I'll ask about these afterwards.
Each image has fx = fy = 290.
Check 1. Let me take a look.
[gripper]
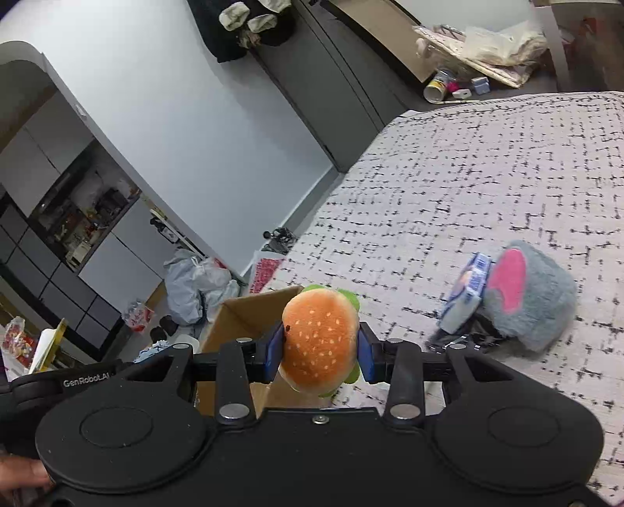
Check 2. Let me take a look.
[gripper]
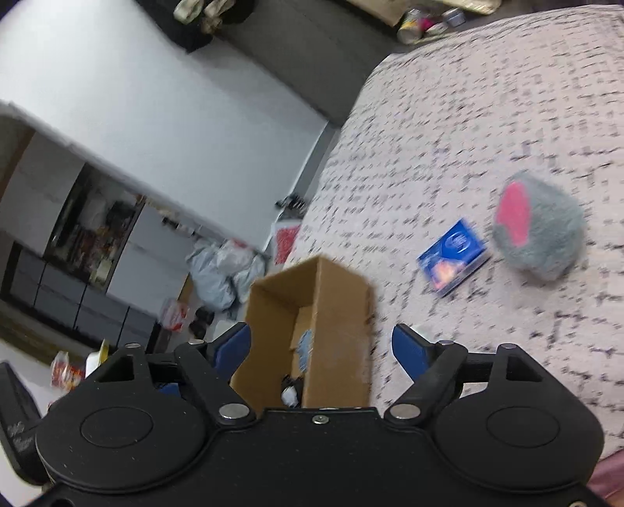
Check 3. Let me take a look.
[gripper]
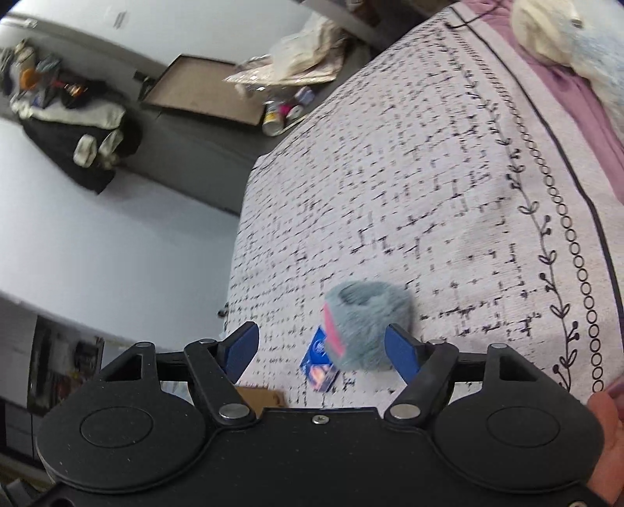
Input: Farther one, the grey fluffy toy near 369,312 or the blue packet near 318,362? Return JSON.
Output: {"value": "blue packet"}
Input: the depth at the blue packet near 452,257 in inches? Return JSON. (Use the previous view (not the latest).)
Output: {"value_in": 10.9}
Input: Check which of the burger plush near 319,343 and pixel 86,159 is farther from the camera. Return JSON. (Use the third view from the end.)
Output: {"value": "pixel 86,159"}
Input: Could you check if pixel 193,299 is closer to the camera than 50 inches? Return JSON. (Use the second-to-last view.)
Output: {"value": false}
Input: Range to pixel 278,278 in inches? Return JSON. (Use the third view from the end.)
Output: {"value_in": 20.1}
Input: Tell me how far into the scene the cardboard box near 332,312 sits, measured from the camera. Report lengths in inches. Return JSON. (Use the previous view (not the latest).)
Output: {"value_in": 11.9}
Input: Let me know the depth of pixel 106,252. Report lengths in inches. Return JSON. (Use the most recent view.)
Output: {"value_in": 47.4}
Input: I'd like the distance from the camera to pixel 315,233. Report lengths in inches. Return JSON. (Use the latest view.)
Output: {"value_in": 17.7}
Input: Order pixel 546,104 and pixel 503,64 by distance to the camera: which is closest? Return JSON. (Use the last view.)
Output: {"value": "pixel 546,104"}
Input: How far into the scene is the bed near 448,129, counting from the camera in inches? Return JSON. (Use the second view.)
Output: {"value_in": 14.7}
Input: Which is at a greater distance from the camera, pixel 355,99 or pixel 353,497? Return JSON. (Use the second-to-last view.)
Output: {"value": "pixel 355,99"}
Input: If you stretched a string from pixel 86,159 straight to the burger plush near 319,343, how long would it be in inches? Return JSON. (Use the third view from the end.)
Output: {"value_in": 116.0}
